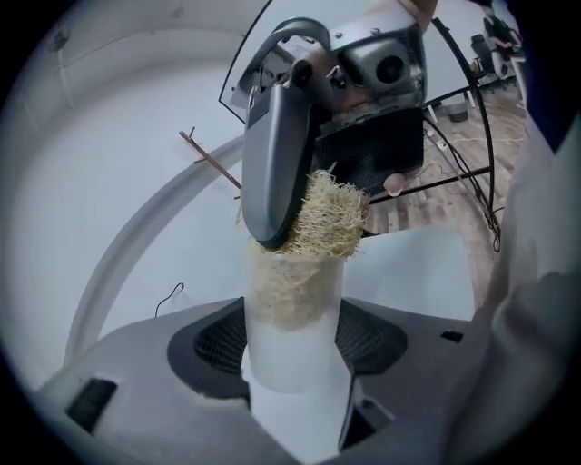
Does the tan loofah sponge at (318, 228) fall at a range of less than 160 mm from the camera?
yep
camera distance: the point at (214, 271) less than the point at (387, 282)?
nope
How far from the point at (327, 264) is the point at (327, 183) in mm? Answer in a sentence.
The point at (327, 183) and the point at (327, 264) sit about 42 mm from each other.
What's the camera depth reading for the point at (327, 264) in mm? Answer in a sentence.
Relative to the camera, the point at (327, 264) sits at a depth of 61 mm.
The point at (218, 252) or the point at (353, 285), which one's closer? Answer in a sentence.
When the point at (353, 285) and the point at (218, 252) are compared by distance to the camera, the closer is the point at (353, 285).
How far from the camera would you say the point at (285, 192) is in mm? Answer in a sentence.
From the viewpoint of this photo, the point at (285, 192) is 66 mm away.
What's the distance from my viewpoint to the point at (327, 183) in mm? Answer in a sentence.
Measured from the camera, the point at (327, 183) is 70 mm away.
